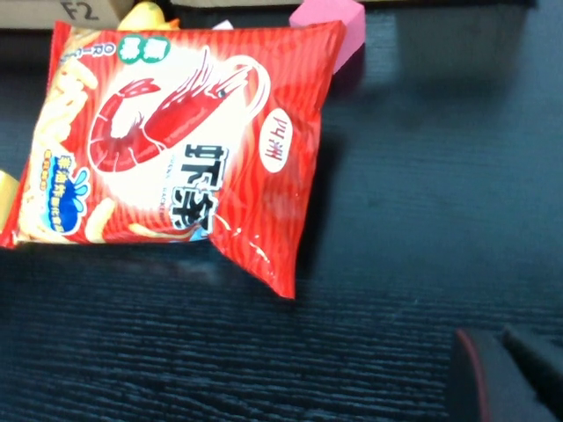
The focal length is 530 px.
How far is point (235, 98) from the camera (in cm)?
29.3
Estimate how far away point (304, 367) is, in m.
0.31
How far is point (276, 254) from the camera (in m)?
0.29
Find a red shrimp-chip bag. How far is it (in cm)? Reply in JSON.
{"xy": [176, 149], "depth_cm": 29.5}
